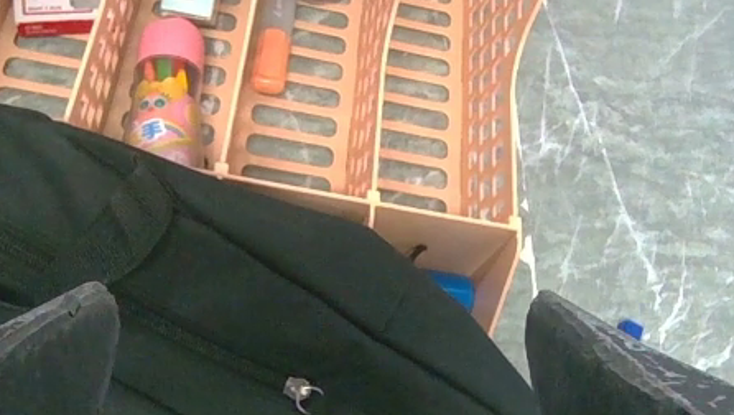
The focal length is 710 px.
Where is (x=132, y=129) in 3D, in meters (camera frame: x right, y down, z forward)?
(-0.137, -0.046, 0.410)

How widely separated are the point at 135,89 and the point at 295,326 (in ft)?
0.68

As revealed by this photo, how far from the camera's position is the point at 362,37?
509 mm

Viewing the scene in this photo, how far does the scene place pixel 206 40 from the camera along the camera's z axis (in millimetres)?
486

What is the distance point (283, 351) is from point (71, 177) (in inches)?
4.52

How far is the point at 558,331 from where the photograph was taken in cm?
12.6

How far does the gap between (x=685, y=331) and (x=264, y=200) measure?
333 mm

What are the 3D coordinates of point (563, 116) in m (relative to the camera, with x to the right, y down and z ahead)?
(0.151, -0.070, 0.550)

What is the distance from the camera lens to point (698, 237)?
0.53 meters

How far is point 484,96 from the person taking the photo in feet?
1.56

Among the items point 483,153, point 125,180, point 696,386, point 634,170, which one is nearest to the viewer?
point 696,386

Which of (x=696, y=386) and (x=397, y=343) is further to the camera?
(x=397, y=343)

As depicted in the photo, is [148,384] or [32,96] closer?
[148,384]

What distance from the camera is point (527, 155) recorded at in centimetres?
52.4

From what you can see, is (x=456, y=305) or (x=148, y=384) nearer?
(x=148, y=384)

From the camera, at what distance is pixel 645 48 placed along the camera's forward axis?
1.986ft

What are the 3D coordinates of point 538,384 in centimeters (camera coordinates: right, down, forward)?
(3.4, 3.5, 13.9)

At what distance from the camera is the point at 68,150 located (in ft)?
0.94

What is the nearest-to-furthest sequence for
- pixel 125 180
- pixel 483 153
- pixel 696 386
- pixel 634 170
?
pixel 696 386 < pixel 125 180 < pixel 483 153 < pixel 634 170

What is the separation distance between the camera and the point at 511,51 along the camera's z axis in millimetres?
437

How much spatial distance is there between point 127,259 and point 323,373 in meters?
0.10

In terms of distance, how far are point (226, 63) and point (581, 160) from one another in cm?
26.9

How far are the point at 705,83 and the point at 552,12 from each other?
143 mm
